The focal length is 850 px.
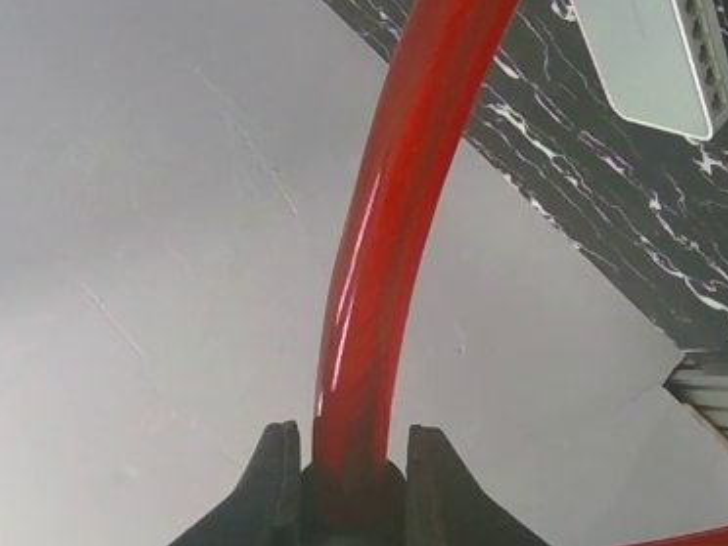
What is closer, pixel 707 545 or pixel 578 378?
pixel 707 545

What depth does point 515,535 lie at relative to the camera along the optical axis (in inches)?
3.58

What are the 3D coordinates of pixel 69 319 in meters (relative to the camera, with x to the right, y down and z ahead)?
(-0.257, 0.042, 0.744)

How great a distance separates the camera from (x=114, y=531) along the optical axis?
0.729 metres

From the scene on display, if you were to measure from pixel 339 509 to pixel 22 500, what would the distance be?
67.8 cm

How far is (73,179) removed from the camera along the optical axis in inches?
29.85

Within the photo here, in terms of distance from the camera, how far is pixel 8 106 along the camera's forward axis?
0.757m

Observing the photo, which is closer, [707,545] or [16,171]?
[707,545]

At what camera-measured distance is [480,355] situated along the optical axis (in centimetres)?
79.3

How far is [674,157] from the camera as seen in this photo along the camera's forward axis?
525 millimetres

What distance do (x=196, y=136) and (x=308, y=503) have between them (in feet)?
2.260

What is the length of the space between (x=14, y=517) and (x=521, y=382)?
469mm

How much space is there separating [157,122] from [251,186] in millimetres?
101

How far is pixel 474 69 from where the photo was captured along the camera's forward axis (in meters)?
0.111

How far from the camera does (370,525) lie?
13.1 cm

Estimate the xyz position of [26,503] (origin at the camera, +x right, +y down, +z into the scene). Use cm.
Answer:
(-29.1, 19.9, 72.2)

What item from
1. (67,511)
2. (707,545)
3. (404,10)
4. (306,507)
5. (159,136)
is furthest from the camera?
(159,136)
